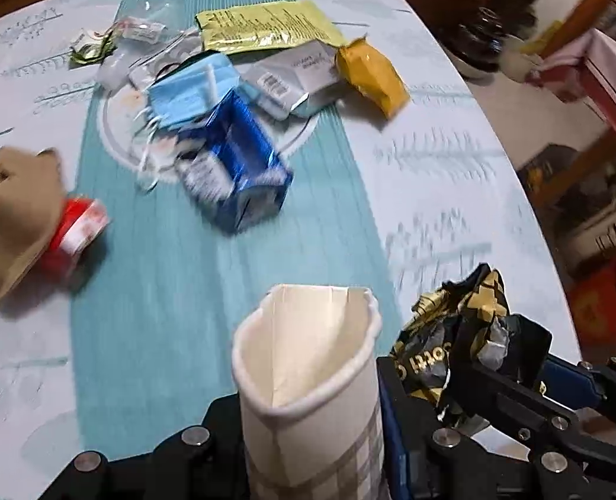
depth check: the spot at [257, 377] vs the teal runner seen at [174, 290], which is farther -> the teal runner seen at [174, 290]
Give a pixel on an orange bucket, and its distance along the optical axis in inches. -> I can't see the orange bucket here.
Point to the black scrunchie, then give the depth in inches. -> This photo doesn't show any black scrunchie.
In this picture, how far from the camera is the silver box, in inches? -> roughly 11.1 in
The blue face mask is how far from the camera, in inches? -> roughly 10.7 in
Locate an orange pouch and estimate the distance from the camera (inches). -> [372, 74], 11.4 in
